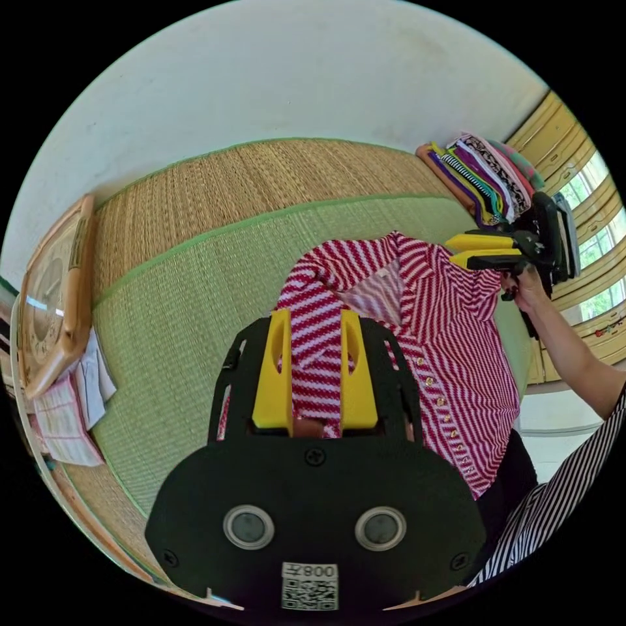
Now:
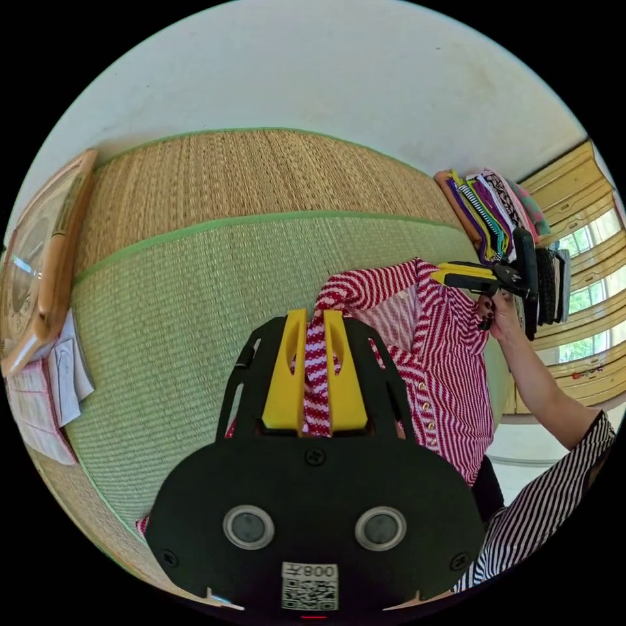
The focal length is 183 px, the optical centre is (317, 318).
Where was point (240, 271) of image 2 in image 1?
[226, 271]
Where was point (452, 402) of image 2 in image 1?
[463, 374]
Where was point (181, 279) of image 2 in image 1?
[179, 286]
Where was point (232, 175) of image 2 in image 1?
[212, 194]
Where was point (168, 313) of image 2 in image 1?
[172, 315]
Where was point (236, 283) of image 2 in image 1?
[223, 282]
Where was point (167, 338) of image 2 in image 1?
[172, 335]
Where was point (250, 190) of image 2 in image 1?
[228, 203]
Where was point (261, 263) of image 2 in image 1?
[243, 261]
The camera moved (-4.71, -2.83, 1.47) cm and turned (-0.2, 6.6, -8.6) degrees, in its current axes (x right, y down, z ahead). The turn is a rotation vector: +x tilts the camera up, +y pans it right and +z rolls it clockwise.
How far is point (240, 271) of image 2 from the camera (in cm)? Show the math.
In image 1: (226, 271)
Lens distortion: too large to triangulate
Estimated depth ≈ 18.8 cm
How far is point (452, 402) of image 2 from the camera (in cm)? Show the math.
In image 1: (463, 374)
Lens distortion: too large to triangulate
Estimated depth ≈ 28.1 cm
